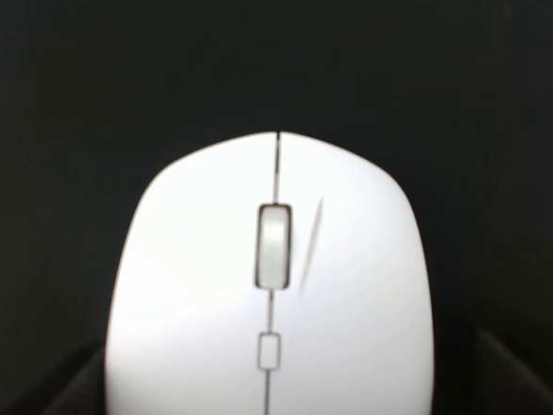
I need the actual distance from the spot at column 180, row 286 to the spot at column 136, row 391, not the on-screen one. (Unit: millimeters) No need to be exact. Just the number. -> 19
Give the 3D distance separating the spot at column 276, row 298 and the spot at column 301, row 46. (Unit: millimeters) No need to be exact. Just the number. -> 71
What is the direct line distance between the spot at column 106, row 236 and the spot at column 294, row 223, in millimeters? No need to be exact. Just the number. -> 58
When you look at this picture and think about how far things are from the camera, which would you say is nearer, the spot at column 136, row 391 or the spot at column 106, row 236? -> spot at column 136, row 391
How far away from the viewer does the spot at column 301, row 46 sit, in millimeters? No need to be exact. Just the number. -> 144
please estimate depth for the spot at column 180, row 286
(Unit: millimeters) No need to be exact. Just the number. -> 103
